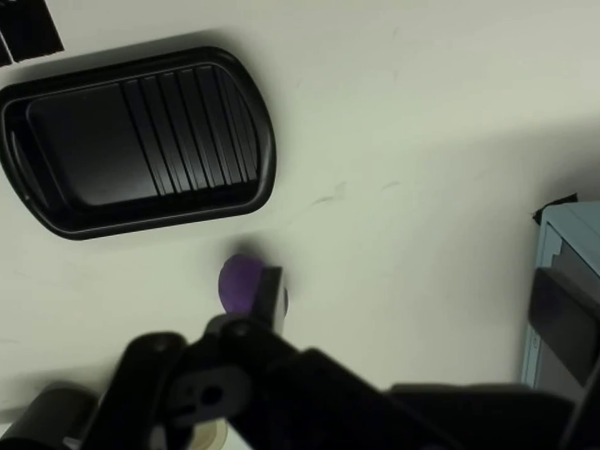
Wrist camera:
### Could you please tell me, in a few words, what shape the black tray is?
Rectangular with rounded corners

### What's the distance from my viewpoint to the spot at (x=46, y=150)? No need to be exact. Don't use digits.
eighteen inches

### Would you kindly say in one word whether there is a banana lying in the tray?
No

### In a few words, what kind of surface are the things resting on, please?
A flat, off-white surface

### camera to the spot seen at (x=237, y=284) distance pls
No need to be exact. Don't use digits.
eighteen inches

